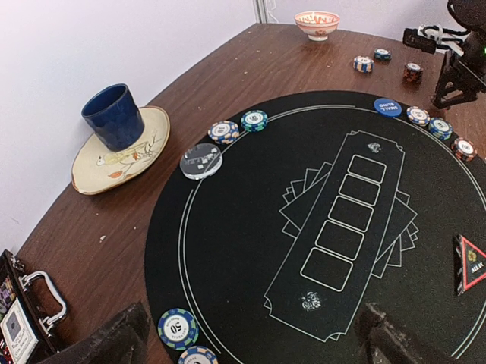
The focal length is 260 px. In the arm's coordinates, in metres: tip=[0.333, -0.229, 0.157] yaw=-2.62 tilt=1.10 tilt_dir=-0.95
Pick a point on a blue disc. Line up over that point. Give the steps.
Blue disc: at (387, 108)
Going straight down, the gripper lands at: (281, 343)
Gap right in the picture ≈ 0.194 m
Gap up in the picture ≈ 0.311 m
Picture right, in the arm's axes = (cos(yaw), sin(yaw)) = (cos(-2.62), sin(-2.62)) = (-0.867, -0.498)
Picture up, in the arm's axes = (-sin(yaw), cos(yaw)) = (0.498, -0.867)
Move = gap right × picture right + gap up × picture up = 0.194 × (-0.867, -0.498) + 0.311 × (0.498, -0.867) = (-0.013, -0.366) m
Goal = tip + move = (0.333, -0.229) + (-0.013, -0.366) = (0.320, -0.595) m
Distance to move = √((-0.013)² + (-0.366)²) = 0.366 m
Already lined up (within 0.02 m)? 0.366 ≥ 0.02, so no
